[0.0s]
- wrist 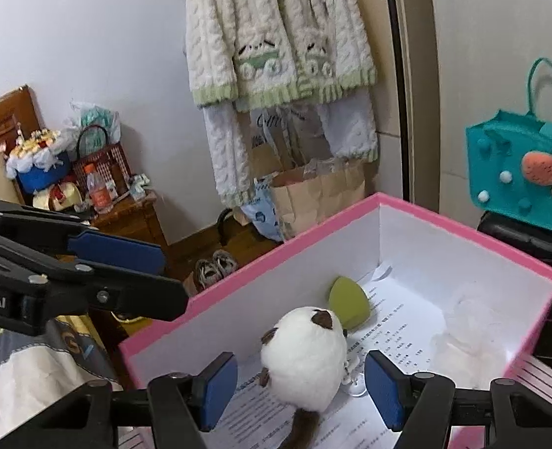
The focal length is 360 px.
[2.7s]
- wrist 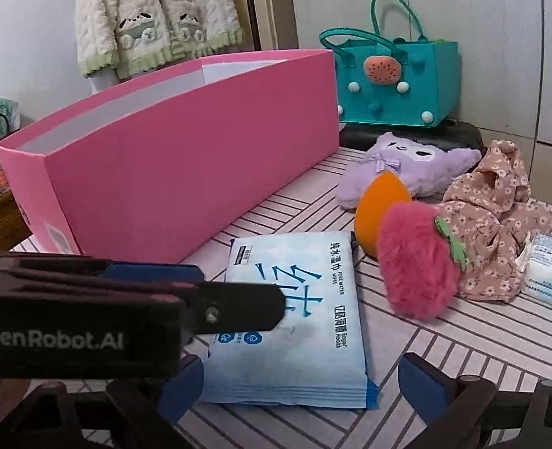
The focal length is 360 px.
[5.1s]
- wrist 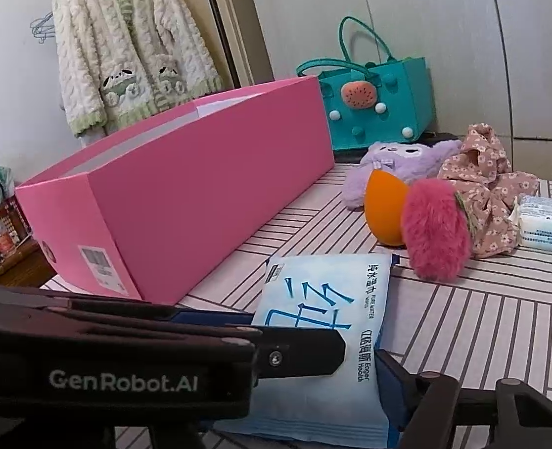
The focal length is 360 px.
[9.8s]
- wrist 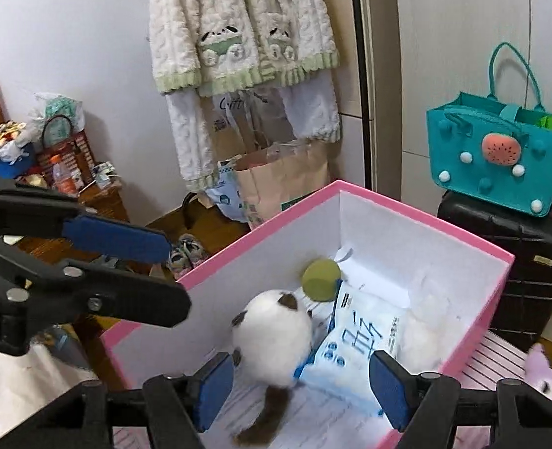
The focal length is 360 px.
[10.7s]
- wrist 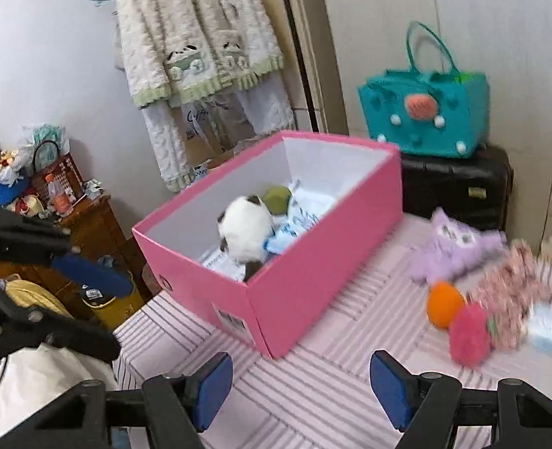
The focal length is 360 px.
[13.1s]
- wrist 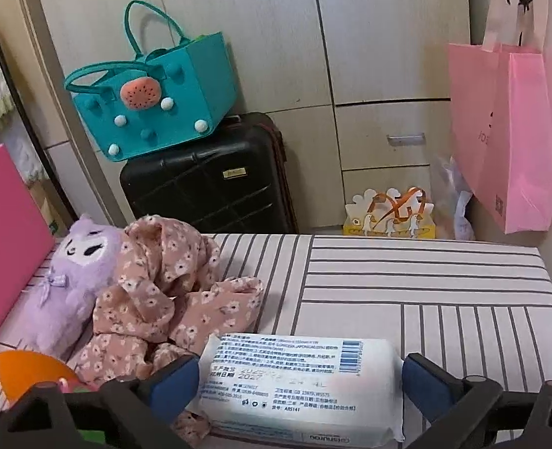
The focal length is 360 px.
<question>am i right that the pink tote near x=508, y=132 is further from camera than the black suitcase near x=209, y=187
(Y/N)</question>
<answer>N</answer>
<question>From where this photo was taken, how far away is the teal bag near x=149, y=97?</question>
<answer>67.9cm</answer>
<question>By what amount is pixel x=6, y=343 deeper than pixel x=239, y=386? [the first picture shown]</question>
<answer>45.4cm</answer>
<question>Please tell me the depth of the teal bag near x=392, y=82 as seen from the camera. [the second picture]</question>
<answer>75.0cm</answer>
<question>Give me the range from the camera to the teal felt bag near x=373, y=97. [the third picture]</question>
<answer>80.9cm</answer>
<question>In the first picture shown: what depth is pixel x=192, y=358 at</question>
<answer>28.9cm</answer>
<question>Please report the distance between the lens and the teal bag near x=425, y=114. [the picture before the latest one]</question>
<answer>83.5cm</answer>
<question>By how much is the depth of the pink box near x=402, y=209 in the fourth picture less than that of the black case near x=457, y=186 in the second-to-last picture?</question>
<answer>52.4cm</answer>
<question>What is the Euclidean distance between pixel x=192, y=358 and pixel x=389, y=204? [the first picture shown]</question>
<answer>24.0cm</answer>
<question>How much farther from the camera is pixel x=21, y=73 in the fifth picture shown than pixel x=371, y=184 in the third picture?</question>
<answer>96.7cm</answer>
